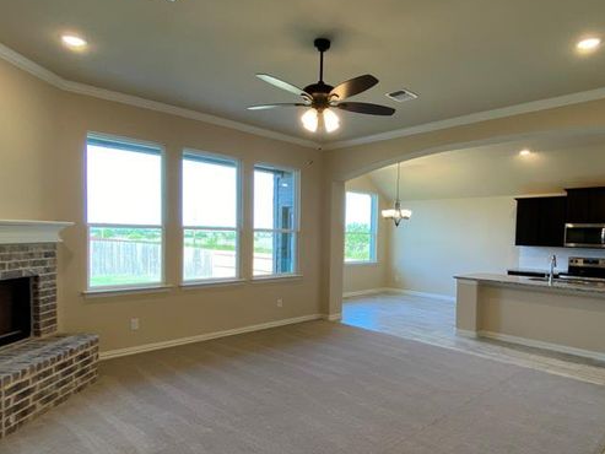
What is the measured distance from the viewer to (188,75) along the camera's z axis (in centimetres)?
428

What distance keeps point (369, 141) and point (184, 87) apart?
2.86 meters

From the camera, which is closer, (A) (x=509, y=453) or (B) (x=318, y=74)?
(A) (x=509, y=453)

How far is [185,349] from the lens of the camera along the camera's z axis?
518 centimetres

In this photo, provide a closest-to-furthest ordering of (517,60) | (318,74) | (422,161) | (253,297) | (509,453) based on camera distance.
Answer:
(509,453)
(517,60)
(318,74)
(253,297)
(422,161)

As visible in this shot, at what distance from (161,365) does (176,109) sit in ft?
10.2

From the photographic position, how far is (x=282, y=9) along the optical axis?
9.48ft

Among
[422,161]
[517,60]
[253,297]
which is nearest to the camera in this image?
[517,60]

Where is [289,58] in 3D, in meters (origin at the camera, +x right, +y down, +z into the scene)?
(-0.09, -1.47, 3.68)

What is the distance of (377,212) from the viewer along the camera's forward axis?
10.4m

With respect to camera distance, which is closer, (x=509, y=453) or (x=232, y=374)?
(x=509, y=453)

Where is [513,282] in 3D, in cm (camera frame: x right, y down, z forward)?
(299, 79, 527)

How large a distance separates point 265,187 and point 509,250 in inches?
215

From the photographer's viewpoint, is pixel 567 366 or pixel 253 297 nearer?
pixel 567 366

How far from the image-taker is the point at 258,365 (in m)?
4.49

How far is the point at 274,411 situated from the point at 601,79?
4277 millimetres

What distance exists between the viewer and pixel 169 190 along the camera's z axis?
5.38m

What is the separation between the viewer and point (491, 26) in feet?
9.40

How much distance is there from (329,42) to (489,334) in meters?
4.61

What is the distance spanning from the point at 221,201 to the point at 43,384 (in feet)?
10.3

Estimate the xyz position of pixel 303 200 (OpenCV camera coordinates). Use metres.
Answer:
(0.07, -0.42, 6.85)

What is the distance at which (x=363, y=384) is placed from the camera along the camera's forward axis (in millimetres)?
3829

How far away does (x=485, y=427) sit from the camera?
2883mm
